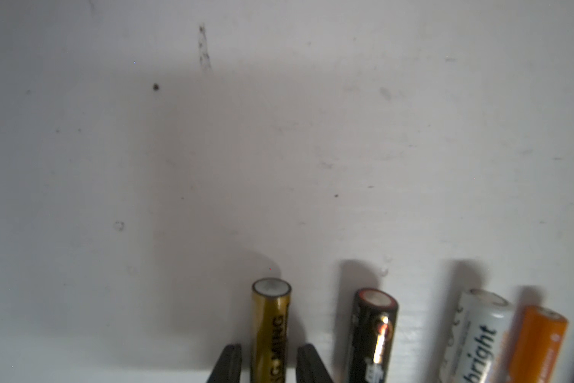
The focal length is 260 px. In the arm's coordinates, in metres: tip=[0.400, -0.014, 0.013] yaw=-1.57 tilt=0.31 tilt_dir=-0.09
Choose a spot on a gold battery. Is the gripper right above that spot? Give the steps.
Gold battery: at (271, 321)
Going straight down, the gripper lands at: (271, 355)
Error right in the image ≈ 0.000 m
Error up in the image ≈ 0.019 m
Image right, in the arm's axes = (cos(yaw), sin(yaw)) = (cos(-1.57), sin(-1.57)) = (0.001, -1.000)
Image up, in the arm's axes = (-sin(yaw), cos(yaw)) = (1.000, 0.001)
Move = error right × image right + error up × image up = 0.000 × (0.001, -1.000) + 0.019 × (1.000, 0.001) = (0.019, 0.000) m
New position = tip + move = (0.400, -0.014) + (0.019, 0.000) = (0.419, -0.014) m
Length of the move = √(0.019² + 0.000²) = 0.019 m
Lined up (within 0.02 m)? 0.019 < 0.02, so yes
